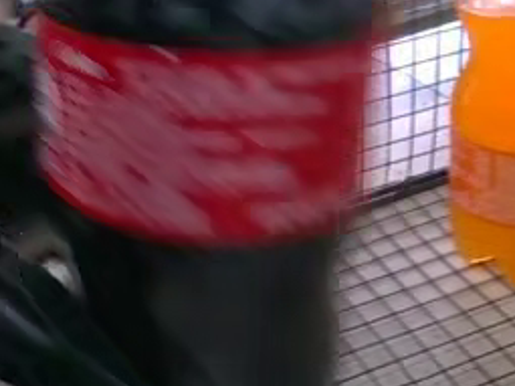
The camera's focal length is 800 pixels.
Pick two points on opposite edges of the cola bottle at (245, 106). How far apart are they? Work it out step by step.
Real size ≈ 5.3 cm
Opposite edges: (39, 103), (362, 109)
Size in the image = √((362 − 39)² + (109 − 103)²) = 323 px
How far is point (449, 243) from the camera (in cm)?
37.2
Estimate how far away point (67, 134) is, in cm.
13.1
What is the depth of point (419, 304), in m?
0.34
